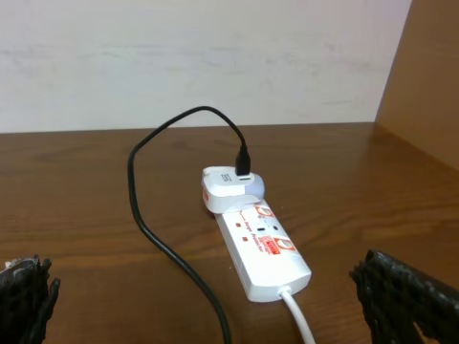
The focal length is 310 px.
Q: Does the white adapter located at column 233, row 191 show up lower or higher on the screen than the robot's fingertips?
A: higher
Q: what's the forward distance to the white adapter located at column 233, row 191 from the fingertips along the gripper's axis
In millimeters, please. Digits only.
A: 240
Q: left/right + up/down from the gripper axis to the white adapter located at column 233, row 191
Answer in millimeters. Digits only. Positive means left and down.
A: [-41, 97]
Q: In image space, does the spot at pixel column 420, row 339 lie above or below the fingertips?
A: below
